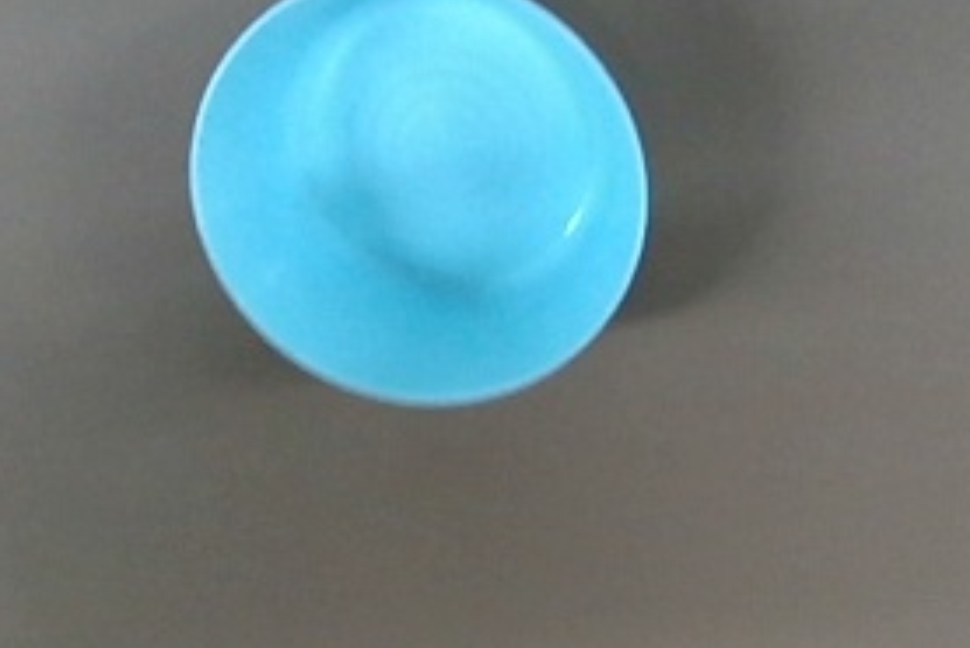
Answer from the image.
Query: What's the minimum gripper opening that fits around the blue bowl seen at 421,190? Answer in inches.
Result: around 4.7 in
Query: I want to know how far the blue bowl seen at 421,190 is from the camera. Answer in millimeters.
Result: around 397 mm
